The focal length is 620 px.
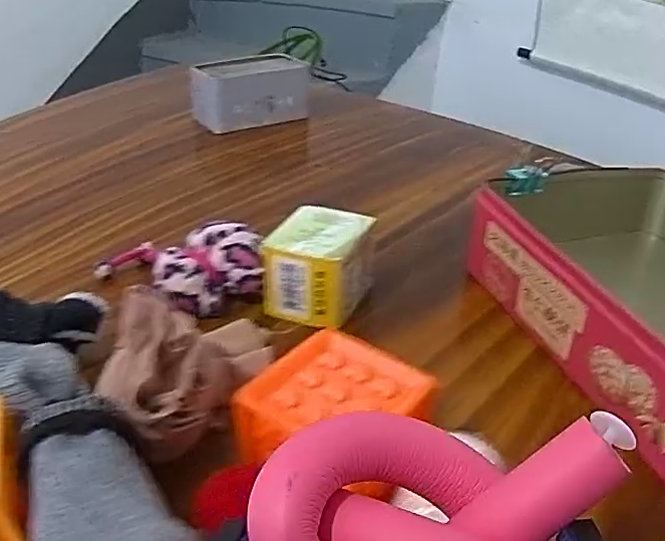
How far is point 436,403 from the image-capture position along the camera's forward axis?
281 millimetres

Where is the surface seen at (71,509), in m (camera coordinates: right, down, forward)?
(-0.084, 0.071, 0.171)

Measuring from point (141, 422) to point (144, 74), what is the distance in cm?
76.1

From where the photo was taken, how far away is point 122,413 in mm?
207

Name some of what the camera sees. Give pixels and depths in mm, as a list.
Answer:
- small yellow-green carton [319, 265]: 312 mm
- knotted pink foam tube [399, 539]: 102 mm
- grey case [249, 94]: 600 mm
- grey sock [78, 509]: 172 mm
- pink leopard-print scrunchie [209, 268]: 334 mm

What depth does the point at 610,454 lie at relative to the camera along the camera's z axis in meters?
0.10

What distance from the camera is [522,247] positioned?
317 mm

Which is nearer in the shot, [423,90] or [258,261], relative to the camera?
[258,261]

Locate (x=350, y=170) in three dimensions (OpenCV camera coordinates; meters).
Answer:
(0.014, -0.086, 0.523)

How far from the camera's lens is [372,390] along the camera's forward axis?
218 mm

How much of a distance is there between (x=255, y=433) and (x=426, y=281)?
0.19 m

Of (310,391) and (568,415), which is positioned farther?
(568,415)

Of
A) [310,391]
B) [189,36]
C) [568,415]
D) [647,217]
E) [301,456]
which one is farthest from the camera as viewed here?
[189,36]

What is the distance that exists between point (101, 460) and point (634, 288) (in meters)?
0.33

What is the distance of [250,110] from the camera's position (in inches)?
23.95

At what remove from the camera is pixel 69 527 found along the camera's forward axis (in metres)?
0.17

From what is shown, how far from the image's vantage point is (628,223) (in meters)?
0.43

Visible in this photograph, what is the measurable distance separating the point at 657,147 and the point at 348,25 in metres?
0.85
